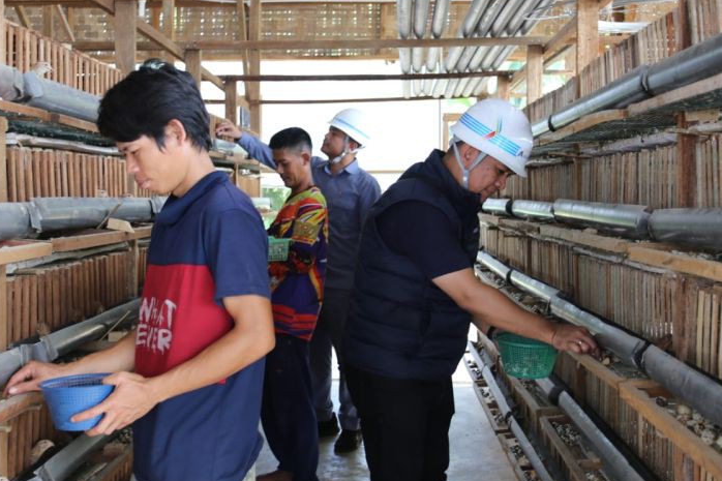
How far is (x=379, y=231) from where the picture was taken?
253cm

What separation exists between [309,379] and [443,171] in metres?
1.65

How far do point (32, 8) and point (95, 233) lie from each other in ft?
26.7

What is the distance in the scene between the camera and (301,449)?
12.1ft

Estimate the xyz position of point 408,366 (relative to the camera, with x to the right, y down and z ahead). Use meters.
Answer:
(0.16, 0.42, 2.49)

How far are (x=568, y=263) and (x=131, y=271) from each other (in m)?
2.27

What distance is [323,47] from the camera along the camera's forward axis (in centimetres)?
595

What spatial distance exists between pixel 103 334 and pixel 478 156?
178cm

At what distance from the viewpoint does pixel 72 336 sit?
110 inches

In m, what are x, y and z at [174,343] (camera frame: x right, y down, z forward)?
(-0.44, 0.24, 1.71)

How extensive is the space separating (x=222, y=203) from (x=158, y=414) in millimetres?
524

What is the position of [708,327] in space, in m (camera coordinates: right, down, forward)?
(1.05, 0.26, 2.26)

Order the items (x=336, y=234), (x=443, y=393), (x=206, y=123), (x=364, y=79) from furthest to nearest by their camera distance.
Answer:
(x=364, y=79) > (x=336, y=234) > (x=443, y=393) > (x=206, y=123)

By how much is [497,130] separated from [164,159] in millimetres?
1148

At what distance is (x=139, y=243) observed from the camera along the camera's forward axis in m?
4.28

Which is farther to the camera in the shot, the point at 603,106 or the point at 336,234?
the point at 336,234

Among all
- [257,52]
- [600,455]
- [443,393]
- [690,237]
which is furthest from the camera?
[257,52]

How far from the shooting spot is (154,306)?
179 cm

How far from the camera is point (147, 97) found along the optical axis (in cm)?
167

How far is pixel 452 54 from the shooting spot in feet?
21.6

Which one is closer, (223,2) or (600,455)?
(600,455)

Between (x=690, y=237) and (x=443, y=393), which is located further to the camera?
(x=443, y=393)

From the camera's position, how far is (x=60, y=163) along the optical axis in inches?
118
